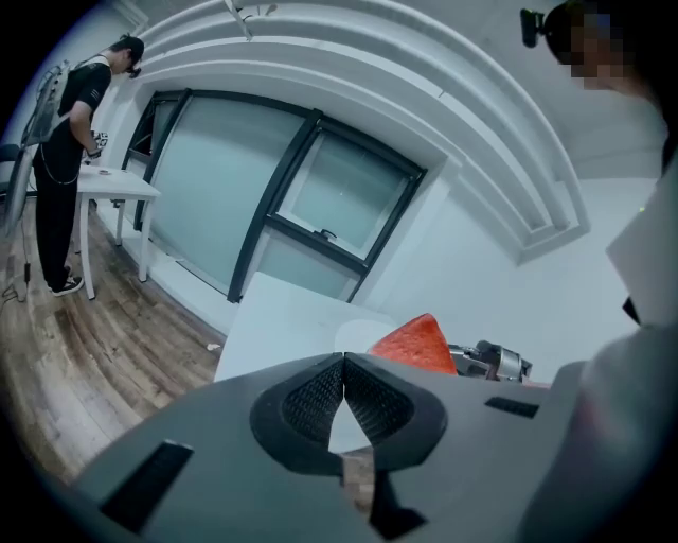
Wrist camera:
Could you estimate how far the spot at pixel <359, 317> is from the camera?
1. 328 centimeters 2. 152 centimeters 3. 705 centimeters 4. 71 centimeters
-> 4
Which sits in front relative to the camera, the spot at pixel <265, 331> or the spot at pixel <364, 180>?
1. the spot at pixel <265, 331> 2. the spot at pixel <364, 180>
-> 1
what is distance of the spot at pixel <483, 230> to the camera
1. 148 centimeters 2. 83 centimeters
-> 2
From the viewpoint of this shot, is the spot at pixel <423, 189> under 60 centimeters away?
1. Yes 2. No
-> 2
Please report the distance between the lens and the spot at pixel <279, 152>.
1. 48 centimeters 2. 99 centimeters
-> 2
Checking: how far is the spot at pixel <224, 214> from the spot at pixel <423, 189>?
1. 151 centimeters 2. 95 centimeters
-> 1
